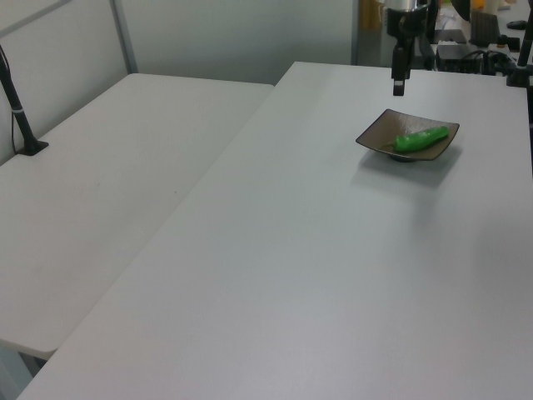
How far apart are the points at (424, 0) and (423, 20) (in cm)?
4.9
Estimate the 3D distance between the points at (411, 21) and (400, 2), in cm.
4.4
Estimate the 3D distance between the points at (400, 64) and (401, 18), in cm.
8.6
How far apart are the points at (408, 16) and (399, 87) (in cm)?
13.8
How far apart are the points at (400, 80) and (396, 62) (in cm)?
4.5
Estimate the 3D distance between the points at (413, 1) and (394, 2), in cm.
3.6
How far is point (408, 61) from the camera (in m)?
1.025
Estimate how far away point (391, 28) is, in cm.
101.0
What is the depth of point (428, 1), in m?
0.969
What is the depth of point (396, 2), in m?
0.966
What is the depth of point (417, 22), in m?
0.986
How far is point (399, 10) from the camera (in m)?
0.984
